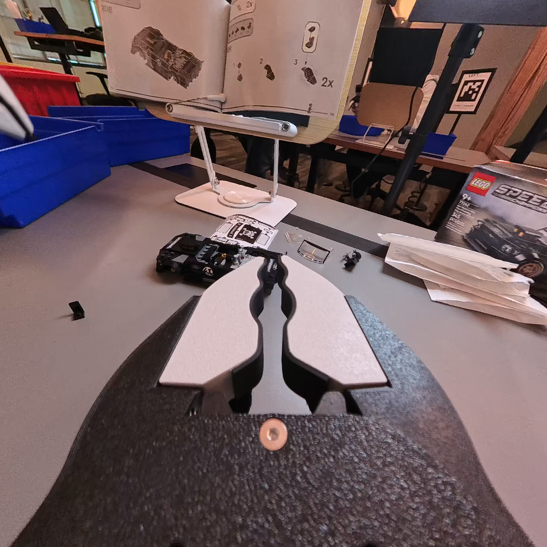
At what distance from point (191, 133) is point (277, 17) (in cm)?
356.2

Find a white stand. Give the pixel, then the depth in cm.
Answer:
(236, 199), 48.1 cm

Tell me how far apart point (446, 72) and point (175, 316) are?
0.578 metres

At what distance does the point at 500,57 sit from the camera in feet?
9.939

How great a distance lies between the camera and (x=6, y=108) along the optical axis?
0.210 m

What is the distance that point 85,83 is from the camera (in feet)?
11.090

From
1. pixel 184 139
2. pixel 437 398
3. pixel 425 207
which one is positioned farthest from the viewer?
pixel 425 207

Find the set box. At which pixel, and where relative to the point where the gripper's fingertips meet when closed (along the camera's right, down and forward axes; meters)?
(500, 216), offset (0.349, -0.080, 0.208)

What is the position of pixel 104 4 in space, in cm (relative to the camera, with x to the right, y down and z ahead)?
(-23.7, -37.6, 32.1)

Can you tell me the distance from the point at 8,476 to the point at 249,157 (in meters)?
1.912

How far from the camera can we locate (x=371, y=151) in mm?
1377

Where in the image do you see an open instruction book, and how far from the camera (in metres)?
(225,53), 0.332 metres

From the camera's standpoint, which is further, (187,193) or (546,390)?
(187,193)

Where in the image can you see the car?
(195, 260)

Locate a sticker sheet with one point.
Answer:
(245,234)

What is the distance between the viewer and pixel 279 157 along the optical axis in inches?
94.15

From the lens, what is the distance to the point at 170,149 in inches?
27.54

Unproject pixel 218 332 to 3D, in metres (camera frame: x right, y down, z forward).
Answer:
(-0.019, 0.020, 0.079)

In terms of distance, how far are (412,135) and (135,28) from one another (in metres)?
0.505

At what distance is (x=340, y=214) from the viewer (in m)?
0.510

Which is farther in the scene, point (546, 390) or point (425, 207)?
point (425, 207)

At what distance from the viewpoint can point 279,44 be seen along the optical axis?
0.284 m
